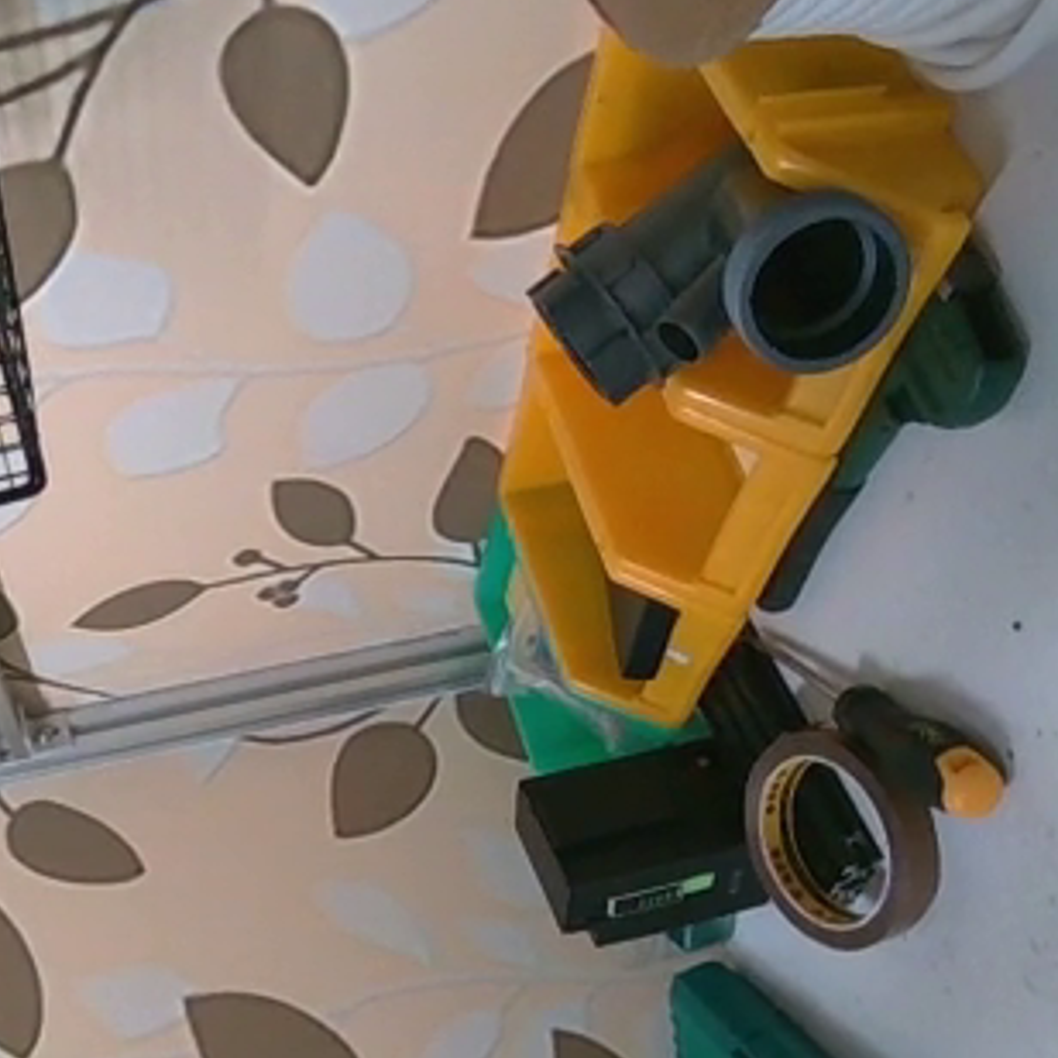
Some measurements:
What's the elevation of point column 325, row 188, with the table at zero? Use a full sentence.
Measured up from the table, point column 325, row 188 is at 19.0 centimeters.
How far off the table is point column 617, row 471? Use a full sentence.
Measured up from the table, point column 617, row 471 is at 6.7 centimeters.
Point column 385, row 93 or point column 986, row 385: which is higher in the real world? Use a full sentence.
The one that's higher is point column 385, row 93.
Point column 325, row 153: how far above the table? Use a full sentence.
Relative to the table, the height of point column 325, row 153 is 19.1 centimeters.
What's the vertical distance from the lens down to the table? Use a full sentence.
The camera is 31.7 centimeters above the table.
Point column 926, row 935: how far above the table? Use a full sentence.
Point column 926, row 935 is 0.0 centimeters above the table.
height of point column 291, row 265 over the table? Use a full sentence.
Point column 291, row 265 is 20.5 centimeters above the table.
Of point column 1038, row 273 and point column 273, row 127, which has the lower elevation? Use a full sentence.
The one that's lower is point column 1038, row 273.
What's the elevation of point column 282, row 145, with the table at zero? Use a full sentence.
Measured up from the table, point column 282, row 145 is at 20.9 centimeters.
